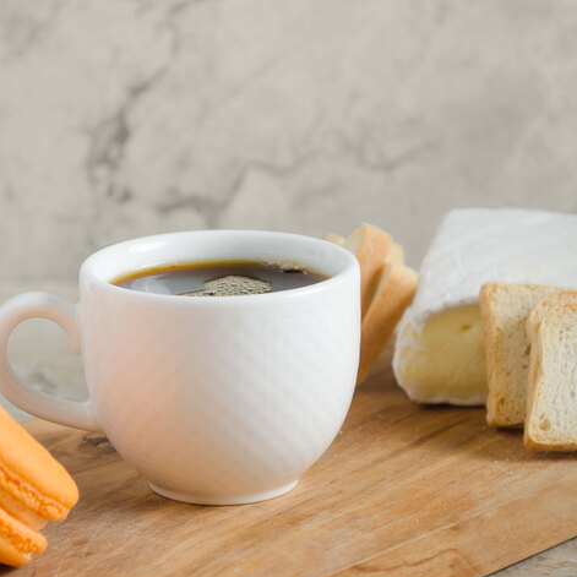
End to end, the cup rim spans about three inches.
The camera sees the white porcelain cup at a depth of fourteen inches.
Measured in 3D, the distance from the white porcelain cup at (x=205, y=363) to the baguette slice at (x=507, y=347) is four inches.
